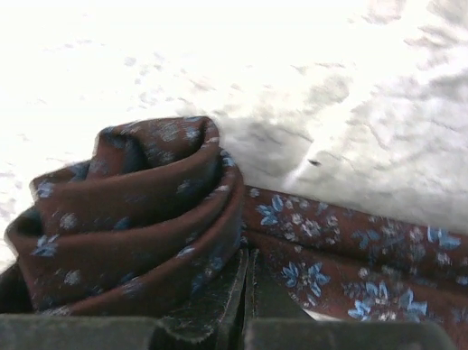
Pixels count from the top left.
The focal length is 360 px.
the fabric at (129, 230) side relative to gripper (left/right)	left
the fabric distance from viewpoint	3 inches
